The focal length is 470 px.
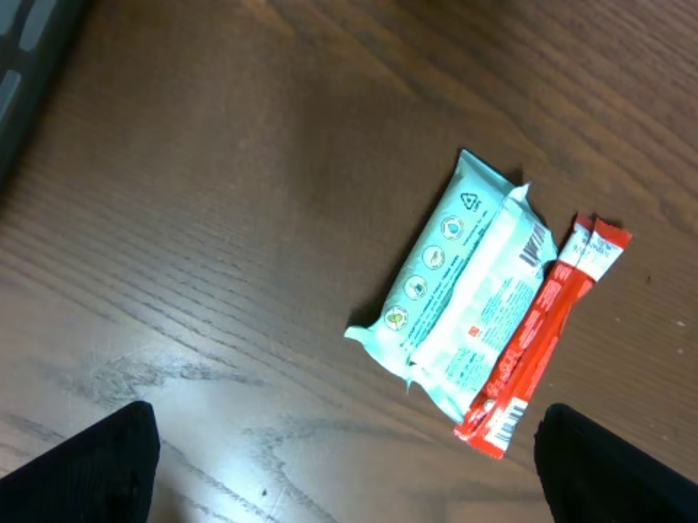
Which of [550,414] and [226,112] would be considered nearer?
[550,414]

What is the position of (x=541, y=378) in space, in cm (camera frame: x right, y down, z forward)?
(12.0, 7.3, 29.4)

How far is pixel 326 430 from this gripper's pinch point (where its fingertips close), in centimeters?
19.4

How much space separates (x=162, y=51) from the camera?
9.64 inches

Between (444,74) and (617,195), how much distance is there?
0.423ft

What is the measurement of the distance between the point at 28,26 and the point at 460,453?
1.007ft

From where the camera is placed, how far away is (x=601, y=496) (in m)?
0.075

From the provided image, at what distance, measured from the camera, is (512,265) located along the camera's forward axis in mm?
257

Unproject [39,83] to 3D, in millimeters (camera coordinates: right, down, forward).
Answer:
(-151, -87, 227)

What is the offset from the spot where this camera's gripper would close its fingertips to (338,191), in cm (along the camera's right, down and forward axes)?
(-0.4, -7.3, 16.9)

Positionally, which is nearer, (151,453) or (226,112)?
(151,453)

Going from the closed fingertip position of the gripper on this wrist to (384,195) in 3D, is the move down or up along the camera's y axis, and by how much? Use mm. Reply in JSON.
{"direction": "up", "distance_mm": 71}

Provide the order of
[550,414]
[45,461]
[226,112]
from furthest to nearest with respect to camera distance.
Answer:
[226,112]
[550,414]
[45,461]

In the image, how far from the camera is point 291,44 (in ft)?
0.831

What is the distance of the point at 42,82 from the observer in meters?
0.228

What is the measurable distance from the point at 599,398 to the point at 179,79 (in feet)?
1.028

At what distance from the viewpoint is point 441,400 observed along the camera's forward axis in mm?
268

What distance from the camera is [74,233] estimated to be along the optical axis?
0.248 m

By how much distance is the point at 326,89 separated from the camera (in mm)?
258

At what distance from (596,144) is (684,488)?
26.3 cm

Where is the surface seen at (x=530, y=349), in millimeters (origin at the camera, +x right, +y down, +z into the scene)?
(104, 51, 272)

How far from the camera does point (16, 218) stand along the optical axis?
24.3cm

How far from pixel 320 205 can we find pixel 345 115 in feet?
0.169

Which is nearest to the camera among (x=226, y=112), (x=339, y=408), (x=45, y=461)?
(x=45, y=461)

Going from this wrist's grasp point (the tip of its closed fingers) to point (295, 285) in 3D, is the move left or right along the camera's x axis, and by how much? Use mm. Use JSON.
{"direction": "left", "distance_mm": 28}

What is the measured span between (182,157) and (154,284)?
0.070 metres

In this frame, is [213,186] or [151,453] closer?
[151,453]
